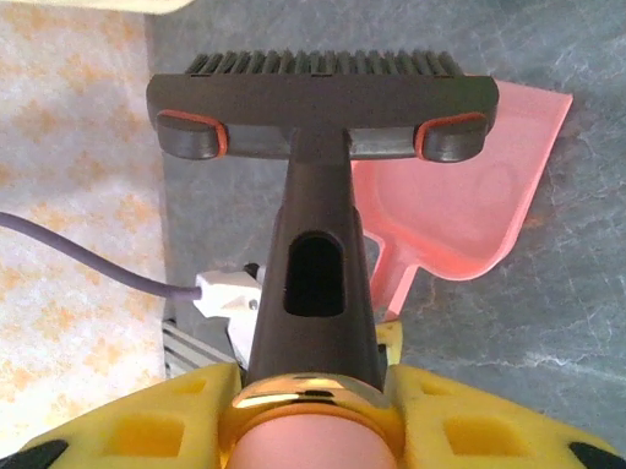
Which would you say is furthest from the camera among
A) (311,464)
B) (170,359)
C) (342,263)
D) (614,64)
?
(170,359)

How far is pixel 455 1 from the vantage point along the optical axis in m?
0.31

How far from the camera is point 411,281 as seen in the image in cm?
36.3

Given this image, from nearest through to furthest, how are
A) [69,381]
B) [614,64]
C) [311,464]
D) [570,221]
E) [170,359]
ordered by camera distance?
1. [311,464]
2. [614,64]
3. [570,221]
4. [69,381]
5. [170,359]

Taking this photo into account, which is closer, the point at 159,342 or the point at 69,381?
the point at 69,381

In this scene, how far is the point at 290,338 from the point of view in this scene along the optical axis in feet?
0.28

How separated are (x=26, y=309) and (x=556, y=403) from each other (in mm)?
667

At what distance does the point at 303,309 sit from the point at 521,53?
25.3 centimetres

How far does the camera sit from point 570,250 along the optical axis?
27.5 centimetres

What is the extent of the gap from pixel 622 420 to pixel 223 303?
0.23m

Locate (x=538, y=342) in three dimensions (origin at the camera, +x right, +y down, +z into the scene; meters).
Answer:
(0.139, 0.067, 0.298)

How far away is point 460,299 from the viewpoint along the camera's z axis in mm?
339

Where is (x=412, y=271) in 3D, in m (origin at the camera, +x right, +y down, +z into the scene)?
(0.074, 0.027, 0.360)

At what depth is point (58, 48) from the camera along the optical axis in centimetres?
67.2

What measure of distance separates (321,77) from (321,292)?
0.13m

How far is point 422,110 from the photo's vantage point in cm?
17.6

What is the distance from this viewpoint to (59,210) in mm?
689

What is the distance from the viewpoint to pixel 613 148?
249 millimetres

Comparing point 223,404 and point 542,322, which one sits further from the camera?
point 542,322

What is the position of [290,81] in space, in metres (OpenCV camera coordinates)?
(-0.009, -0.064, 0.198)

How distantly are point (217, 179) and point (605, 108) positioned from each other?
1.435 ft

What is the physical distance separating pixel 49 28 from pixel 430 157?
69.7 cm

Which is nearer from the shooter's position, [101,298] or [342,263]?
[342,263]
